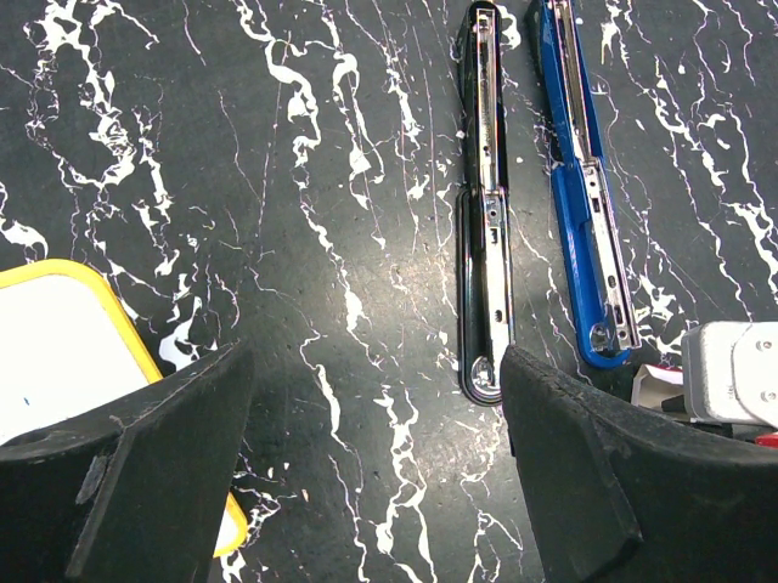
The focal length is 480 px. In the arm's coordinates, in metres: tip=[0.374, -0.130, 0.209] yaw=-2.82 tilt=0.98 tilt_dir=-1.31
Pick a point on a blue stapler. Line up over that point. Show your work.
Blue stapler: pixel (605, 330)
Spot straight below the gripper: (355, 349)
Gap right in the image ≈ 0.176 m
Gap up in the image ≈ 0.014 m
Image right, in the arm's axes = (cos(yaw), sin(yaw)) = (cos(-2.82), sin(-2.82)) = (-0.949, -0.316)
Image up, in the arm's axes = (-sin(yaw), cos(yaw)) = (0.316, -0.949)
Move = gap right × image right + gap up × image up = 0.176 × (-0.949, -0.316) + 0.014 × (0.316, -0.949) = (-0.163, -0.069) m
New position = tip + move = (0.374, -0.130) + (-0.163, -0.069) = (0.211, -0.199) m
Distance to move = √((-0.163)² + (-0.069)²) = 0.177 m
Lined up already (within 0.02 m)? 0.177 ≥ 0.02, so no
